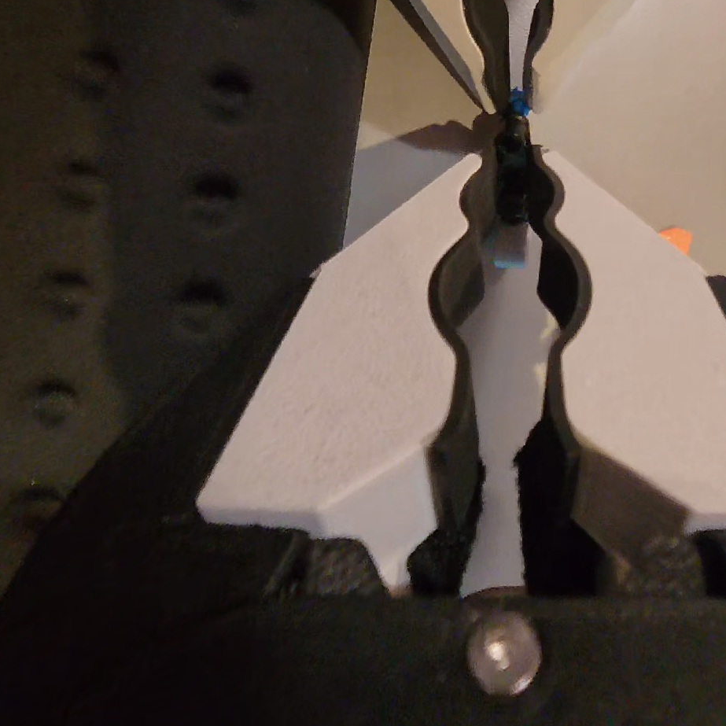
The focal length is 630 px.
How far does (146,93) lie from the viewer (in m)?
0.127

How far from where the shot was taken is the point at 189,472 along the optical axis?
7.7cm

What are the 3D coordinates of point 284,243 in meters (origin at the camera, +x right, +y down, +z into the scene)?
(-0.015, -0.026, 0.137)

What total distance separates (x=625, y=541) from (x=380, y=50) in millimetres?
121

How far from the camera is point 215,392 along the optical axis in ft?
0.278

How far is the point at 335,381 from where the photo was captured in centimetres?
8.2

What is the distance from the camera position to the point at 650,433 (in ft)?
0.229

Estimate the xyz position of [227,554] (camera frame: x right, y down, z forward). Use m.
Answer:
(-0.011, 0.017, 0.070)

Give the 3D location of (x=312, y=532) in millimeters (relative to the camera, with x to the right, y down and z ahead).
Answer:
(-4, 16, 71)

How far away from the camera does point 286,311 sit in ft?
0.306

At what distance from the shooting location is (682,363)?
7.5cm

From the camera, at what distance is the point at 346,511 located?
0.071 metres

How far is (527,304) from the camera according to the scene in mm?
164
